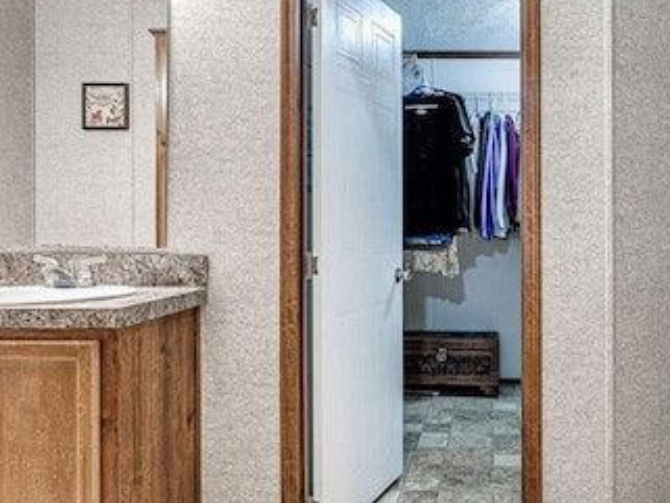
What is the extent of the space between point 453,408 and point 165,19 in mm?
3412

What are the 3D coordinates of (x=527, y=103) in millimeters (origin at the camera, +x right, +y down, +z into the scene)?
(622, -477, 2619)

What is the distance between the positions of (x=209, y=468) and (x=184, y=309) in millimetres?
547

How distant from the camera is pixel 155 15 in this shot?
2.73 m

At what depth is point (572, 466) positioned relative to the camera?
2.57 metres

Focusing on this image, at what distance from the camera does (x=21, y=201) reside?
2.75 meters

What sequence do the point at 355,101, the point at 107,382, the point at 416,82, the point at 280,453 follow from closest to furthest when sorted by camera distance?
the point at 107,382 → the point at 280,453 → the point at 355,101 → the point at 416,82

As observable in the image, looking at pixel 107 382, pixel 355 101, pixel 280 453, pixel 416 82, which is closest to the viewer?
pixel 107 382

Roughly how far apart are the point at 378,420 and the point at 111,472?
5.17 feet

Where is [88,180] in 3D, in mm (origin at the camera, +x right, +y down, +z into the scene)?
(-801, -230, 2738)

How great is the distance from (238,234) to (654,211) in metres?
1.38

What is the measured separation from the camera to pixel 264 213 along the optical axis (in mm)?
2688

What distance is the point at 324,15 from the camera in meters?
2.92

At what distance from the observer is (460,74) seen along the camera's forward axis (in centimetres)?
613

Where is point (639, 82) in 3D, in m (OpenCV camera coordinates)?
(1.00, -0.55, 2.64)

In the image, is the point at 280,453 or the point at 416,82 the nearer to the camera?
the point at 280,453

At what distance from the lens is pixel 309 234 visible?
287cm

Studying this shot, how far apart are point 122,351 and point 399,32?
2.30 meters

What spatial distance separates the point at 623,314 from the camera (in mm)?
2586

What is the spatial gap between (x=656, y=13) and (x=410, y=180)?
281cm

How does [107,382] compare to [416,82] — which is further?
[416,82]

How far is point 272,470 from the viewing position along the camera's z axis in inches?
105

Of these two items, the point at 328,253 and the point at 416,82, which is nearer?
the point at 328,253
